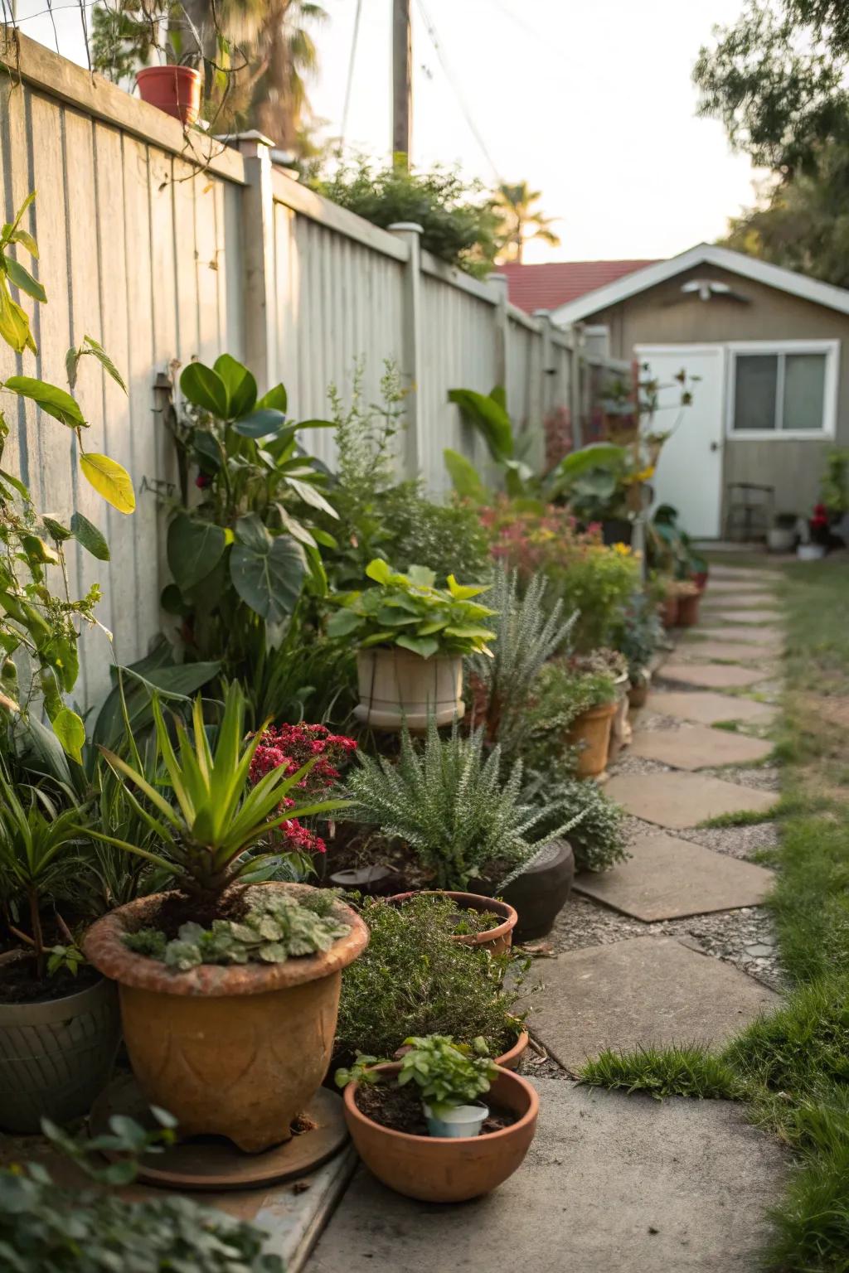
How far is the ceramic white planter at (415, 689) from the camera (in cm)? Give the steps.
Edges: (358, 689), (463, 689)
Real size ≈ 33.2 cm
Size in the image = 463 - 358 = 105 px
Focal length ≈ 1190 px
Distance from the camera = focal length × real size / size in the image = 1190 × 33.2 / 105 = 376.3 cm
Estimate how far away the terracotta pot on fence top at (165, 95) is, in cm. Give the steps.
Edges: (136, 87), (201, 87)
Real size ≈ 20.3 cm
Size in the image = 201 - 136 = 65 px
Distance from the camera = focal length × real size / size in the image = 1190 × 20.3 / 65 = 371.6 cm
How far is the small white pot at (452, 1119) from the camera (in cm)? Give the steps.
Edges: (424, 1116), (489, 1116)
Real size ≈ 12.1 cm
Size in the image = 489 - 424 = 65 px
Distance from the camera = focal length × real size / size in the image = 1190 × 12.1 / 65 = 221.5 cm
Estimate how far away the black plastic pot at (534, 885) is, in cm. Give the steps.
Edges: (564, 840), (515, 943)
Real size ≈ 32.8 cm
Size in the image = √((564 - 515)² + (943 - 840)²) = 114 px
Distance from the camera = focal length × real size / size in the image = 1190 × 32.8 / 114 = 342.4 cm
